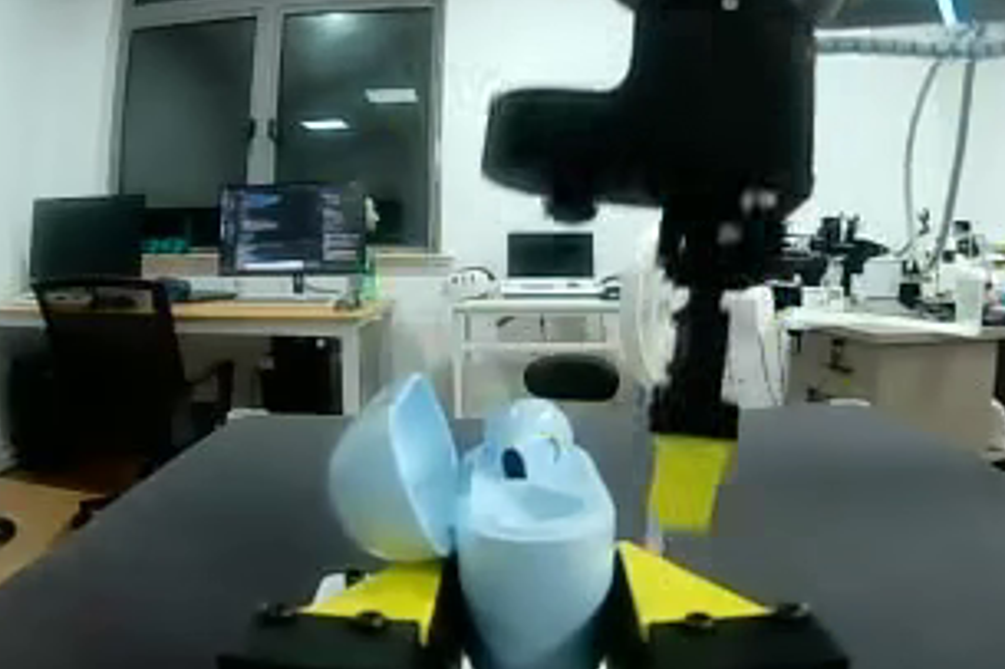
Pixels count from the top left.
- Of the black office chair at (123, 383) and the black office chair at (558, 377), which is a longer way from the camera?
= black office chair at (558, 377)
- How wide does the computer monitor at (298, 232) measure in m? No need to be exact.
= 0.31
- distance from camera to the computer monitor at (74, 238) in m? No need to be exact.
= 2.12
